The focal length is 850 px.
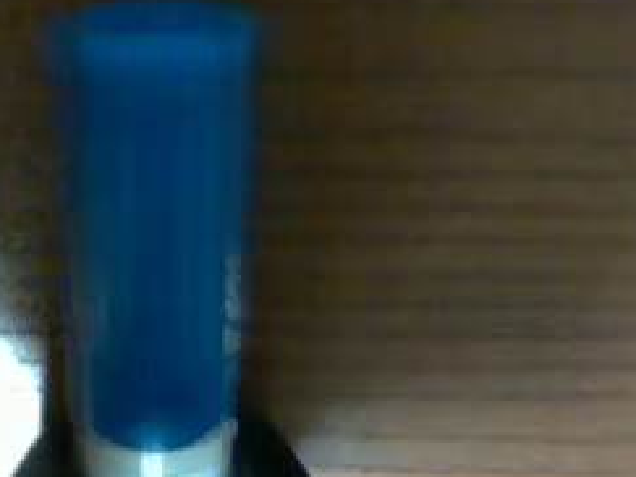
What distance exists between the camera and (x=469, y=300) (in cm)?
9.5

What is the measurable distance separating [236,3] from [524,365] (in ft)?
0.170

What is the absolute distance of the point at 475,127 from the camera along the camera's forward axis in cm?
8.5

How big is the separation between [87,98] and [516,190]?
0.044 metres

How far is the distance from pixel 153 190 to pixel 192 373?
1.7 centimetres

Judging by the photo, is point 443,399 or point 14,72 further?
point 443,399

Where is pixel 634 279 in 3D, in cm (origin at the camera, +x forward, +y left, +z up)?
(9.6, -3.2, -0.4)

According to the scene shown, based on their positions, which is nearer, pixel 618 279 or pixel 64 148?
pixel 64 148

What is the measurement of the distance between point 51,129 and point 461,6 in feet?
0.129

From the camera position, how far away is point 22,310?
87mm

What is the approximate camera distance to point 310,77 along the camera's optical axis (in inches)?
3.13

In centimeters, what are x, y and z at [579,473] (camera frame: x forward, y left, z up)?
(10.9, -3.0, -2.7)

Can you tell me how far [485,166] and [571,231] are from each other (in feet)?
0.041

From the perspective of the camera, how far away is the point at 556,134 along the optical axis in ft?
0.284

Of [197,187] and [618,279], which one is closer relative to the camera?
[197,187]

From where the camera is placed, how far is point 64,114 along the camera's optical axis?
0.073 m

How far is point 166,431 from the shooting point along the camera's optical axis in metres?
0.076

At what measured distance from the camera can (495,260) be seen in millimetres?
93

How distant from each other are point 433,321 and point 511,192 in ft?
0.053

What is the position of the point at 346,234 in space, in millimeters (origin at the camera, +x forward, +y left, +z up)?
(88, -3, 1)

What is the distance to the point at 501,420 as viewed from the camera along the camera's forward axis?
0.103 m
